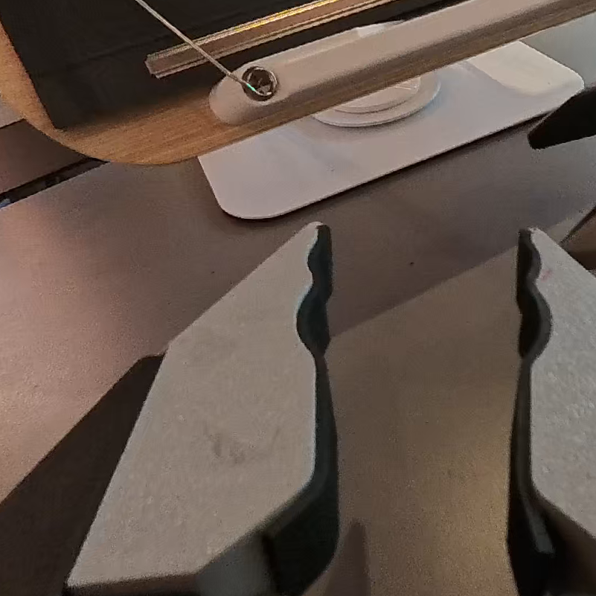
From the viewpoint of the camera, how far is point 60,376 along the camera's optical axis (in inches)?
10.78

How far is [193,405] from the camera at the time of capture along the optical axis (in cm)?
9.0

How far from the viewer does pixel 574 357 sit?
0.086m

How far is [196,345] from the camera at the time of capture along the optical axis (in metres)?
0.100

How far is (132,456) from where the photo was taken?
0.273ft

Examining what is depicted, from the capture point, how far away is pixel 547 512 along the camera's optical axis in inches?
2.59

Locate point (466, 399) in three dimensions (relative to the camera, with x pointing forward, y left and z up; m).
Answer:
(0.206, -0.062, -0.036)

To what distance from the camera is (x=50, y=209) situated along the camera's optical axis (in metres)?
0.378

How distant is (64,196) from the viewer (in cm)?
38.5

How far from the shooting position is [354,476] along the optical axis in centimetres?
19.9
